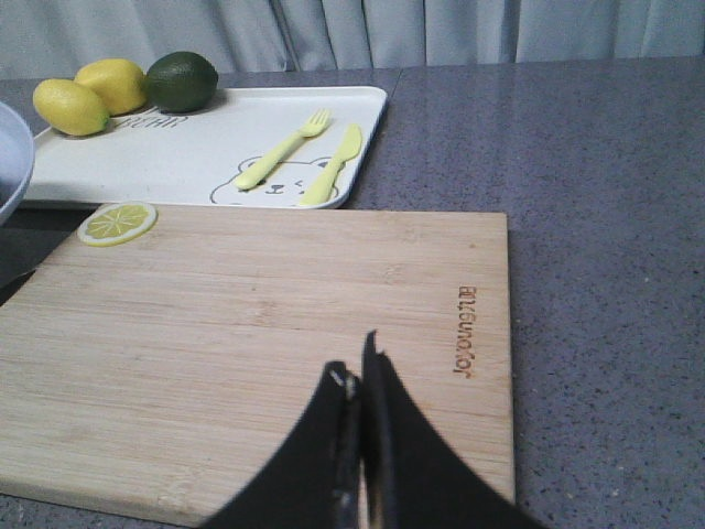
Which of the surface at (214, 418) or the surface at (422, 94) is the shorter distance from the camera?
the surface at (214, 418)
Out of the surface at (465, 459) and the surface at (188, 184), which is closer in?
the surface at (465, 459)
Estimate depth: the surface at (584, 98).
0.575 meters
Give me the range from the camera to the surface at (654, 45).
0.642 meters
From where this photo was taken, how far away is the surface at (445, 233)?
0.375 meters
